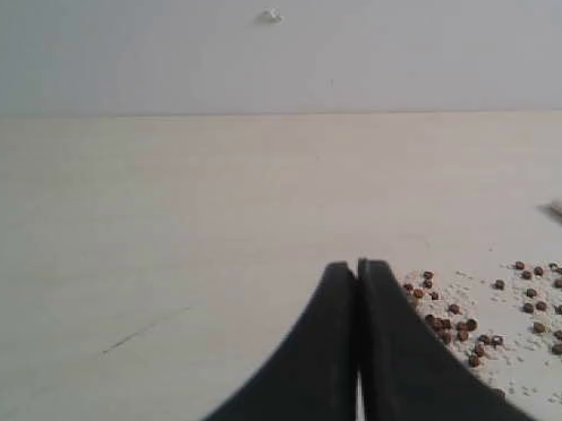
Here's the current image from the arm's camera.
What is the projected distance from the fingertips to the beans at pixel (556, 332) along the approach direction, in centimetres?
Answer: Roughly 24.6cm.
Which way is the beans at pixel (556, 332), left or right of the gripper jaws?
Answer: Right.
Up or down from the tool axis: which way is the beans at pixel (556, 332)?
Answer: Down.
